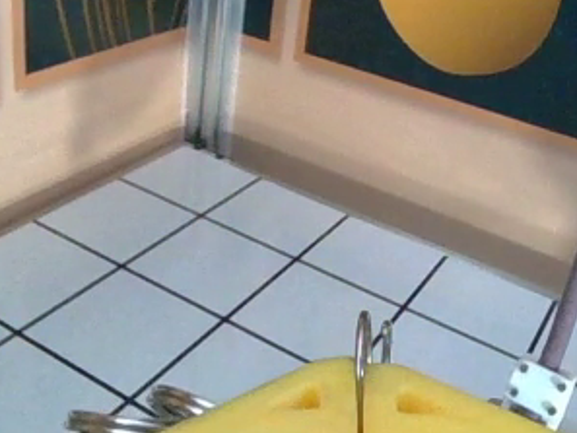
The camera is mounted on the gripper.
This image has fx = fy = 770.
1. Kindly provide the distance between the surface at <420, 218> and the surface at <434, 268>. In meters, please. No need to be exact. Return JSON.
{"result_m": 0.13}
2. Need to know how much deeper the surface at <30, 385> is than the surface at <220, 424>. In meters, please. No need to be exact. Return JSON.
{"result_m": 0.43}
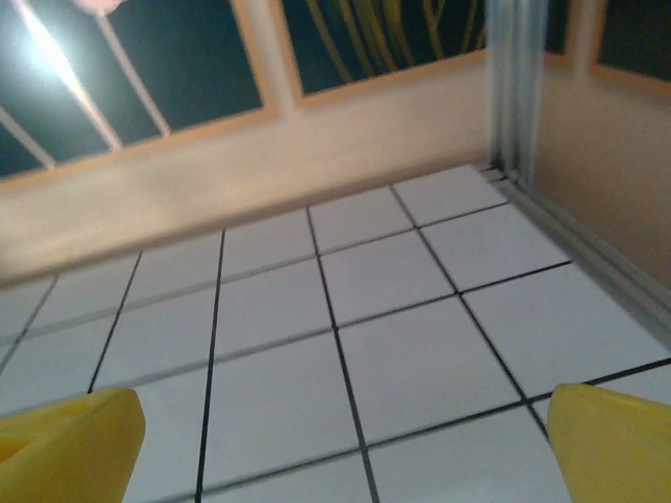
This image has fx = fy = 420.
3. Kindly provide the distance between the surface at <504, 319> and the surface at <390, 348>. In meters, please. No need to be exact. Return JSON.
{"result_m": 0.08}
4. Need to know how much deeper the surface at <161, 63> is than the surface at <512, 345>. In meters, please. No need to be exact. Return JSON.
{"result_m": 0.13}
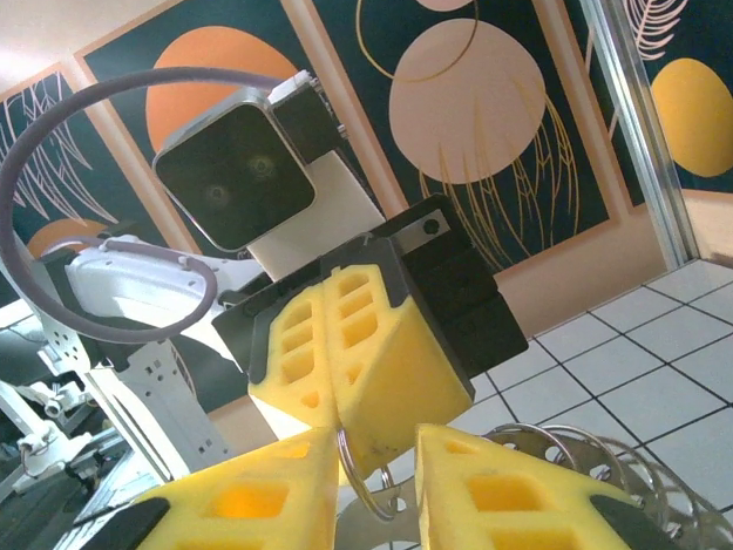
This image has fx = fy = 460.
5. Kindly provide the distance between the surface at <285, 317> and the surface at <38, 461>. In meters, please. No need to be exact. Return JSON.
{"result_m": 1.47}
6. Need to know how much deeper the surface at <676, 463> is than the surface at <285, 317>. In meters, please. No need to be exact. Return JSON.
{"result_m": 0.31}
